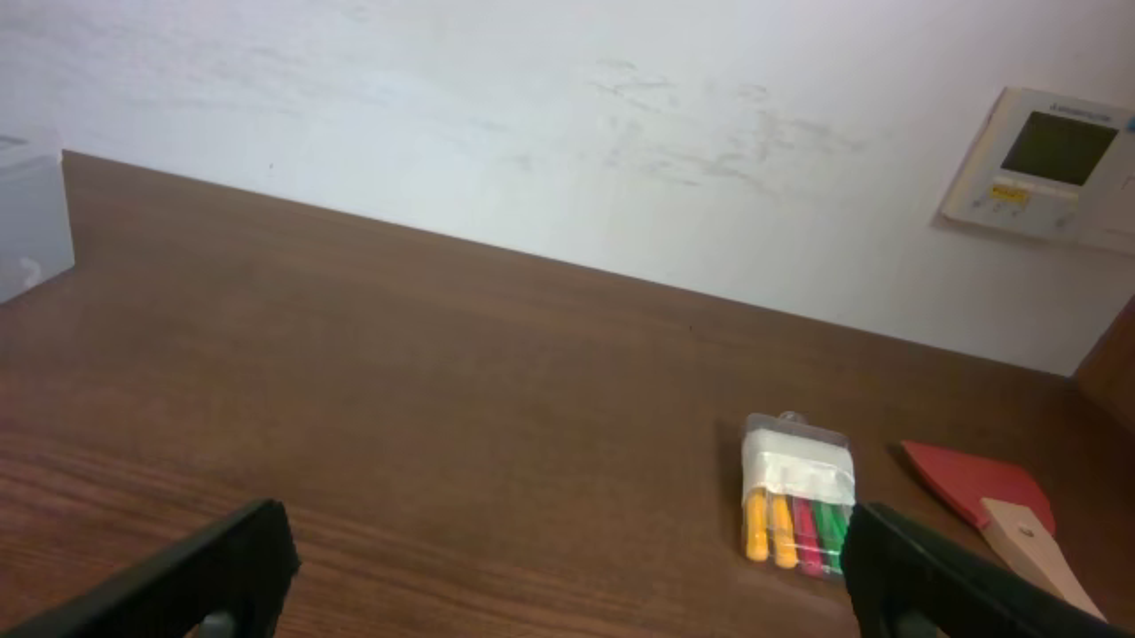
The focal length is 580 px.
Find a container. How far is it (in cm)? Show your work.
Pixel: (798, 490)
Endpoints: (743, 495), (853, 495)
Size in the image = 853 - 743 = 110 px
True size: about 6.3 cm
Depth = focal length * true size / size in the image = 580 * 6.3 / 110 = 33.2 cm
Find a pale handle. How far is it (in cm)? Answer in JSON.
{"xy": [1018, 537], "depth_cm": 36.0}
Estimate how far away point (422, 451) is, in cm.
34.4
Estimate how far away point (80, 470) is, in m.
0.284
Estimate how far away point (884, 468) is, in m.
0.421
